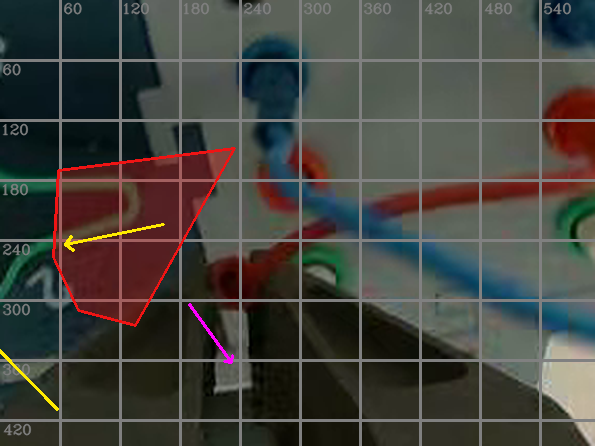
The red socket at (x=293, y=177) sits 17.1cm from the camera.
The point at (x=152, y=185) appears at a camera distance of 17.9cm.
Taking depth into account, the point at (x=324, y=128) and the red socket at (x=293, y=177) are 1.3cm apart.
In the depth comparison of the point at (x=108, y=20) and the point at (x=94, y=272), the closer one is the point at (x=108, y=20).
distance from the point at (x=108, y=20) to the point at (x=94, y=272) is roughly 5.6cm
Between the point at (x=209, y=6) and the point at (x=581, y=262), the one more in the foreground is the point at (x=209, y=6).
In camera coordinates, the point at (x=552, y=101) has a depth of 17.6cm.
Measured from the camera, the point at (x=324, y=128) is 17.6cm away.
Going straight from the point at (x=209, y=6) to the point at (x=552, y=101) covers 6.8cm.
